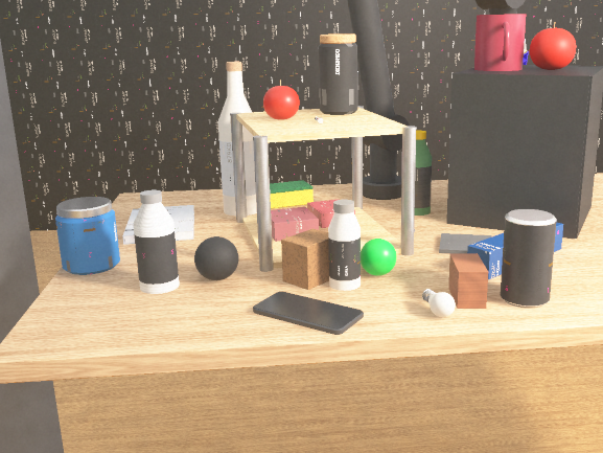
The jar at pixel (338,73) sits 45.8 inches from the camera.
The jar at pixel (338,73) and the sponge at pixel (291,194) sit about 12.5 inches from each other.
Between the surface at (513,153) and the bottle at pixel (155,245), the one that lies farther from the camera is the surface at (513,153).
